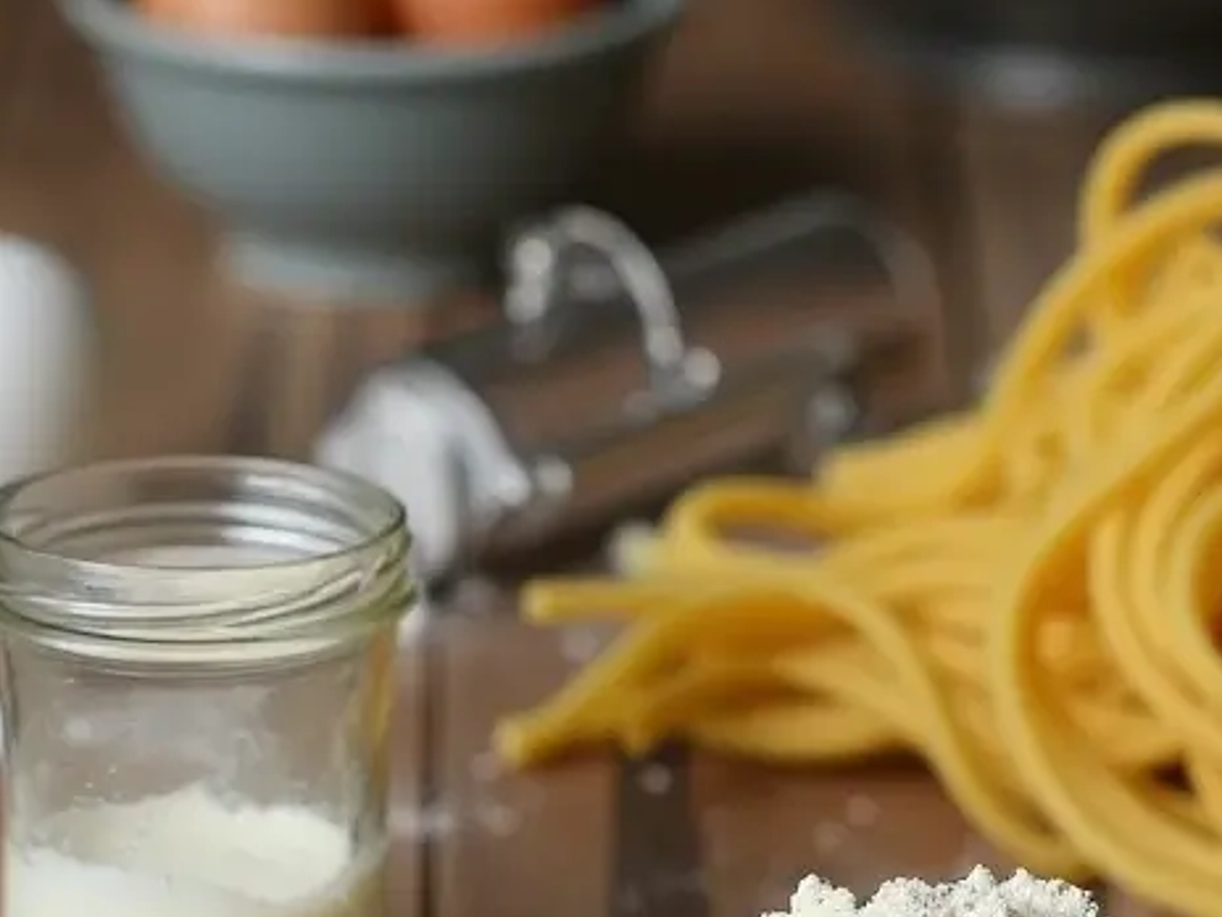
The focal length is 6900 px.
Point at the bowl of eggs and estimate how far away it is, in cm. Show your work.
Position in the image: (375, 51)
Endpoints: (104, 80), (680, 14)
Span in the image = √((680 − 104)² + (80 − 14)²) = 580 px
Physical span ≈ 10.0 cm
Depth = focal length × physical span / span in the image = 6900 × 10.0 / 580 = 119.0 cm
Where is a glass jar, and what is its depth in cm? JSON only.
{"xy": [196, 773], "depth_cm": 91.8}
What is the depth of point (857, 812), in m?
1.011
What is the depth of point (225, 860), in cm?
91.1
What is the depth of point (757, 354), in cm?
113.8
